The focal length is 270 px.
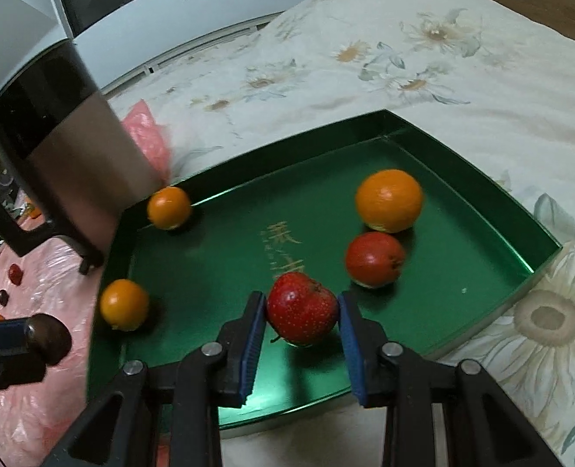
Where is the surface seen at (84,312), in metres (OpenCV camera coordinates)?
(-0.193, 0.076, 0.191)

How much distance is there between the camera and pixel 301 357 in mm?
135

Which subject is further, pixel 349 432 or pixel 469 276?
pixel 469 276

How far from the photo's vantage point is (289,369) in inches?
5.16

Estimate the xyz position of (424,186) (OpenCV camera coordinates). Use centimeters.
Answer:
(11.4, -3.9, 19.8)

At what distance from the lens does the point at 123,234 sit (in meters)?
0.23

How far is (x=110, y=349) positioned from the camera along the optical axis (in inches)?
5.82

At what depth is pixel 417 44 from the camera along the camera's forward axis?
36.6cm

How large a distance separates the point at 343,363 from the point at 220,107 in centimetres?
43.3

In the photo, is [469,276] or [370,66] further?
[370,66]

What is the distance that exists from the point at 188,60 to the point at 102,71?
39.44 inches

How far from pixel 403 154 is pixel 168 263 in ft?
0.78

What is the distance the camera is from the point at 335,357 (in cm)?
13.0

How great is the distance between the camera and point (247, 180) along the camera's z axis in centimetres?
25.8

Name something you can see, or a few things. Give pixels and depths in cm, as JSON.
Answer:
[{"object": "speckled red fruit", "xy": [302, 314], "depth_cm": 10.3}, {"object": "largest orange", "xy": [388, 199], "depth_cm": 15.3}]

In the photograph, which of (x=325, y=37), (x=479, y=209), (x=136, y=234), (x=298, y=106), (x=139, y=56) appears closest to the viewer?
(x=479, y=209)

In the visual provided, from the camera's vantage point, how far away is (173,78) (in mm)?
814

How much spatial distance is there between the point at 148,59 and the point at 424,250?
2.08 meters
